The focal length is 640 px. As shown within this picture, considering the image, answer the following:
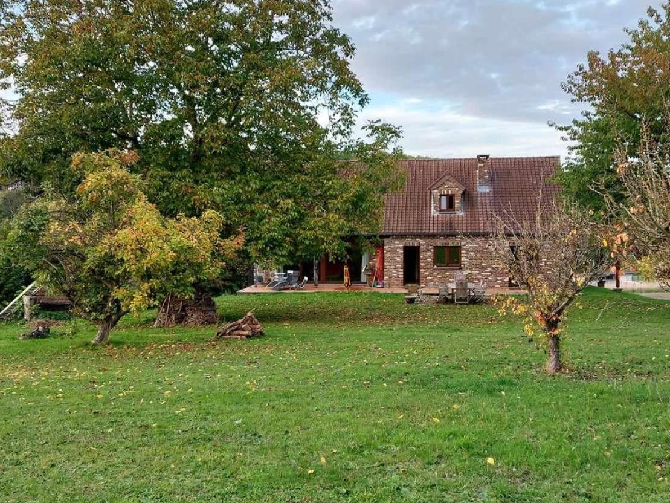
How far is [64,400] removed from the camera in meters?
9.35

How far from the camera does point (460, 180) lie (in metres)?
33.0

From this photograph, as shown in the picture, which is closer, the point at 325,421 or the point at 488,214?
the point at 325,421

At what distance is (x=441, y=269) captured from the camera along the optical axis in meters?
31.2

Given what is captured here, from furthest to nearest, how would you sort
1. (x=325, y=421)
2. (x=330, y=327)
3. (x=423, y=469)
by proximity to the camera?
(x=330, y=327) > (x=325, y=421) > (x=423, y=469)

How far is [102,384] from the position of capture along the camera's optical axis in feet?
34.8

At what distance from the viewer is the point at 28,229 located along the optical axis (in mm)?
13940

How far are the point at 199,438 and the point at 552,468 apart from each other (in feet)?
12.5

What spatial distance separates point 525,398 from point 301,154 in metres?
13.7

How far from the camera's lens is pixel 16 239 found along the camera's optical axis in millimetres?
13707

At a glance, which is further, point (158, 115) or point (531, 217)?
point (531, 217)

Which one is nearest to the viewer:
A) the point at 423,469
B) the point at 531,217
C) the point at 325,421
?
the point at 423,469

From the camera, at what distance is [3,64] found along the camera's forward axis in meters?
19.5

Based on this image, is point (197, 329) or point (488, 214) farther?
point (488, 214)

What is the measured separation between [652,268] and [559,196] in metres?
19.1

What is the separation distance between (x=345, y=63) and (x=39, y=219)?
448 inches

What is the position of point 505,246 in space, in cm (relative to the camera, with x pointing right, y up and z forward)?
(309, 8, 1154)

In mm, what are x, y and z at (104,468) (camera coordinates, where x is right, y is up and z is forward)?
(-2281, -2141, 6306)

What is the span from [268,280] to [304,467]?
2796 cm

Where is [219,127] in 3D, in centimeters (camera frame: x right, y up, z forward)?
(-357, 382, 1956)

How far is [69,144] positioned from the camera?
759 inches

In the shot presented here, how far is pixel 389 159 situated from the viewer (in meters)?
22.2

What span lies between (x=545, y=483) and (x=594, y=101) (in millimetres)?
19341
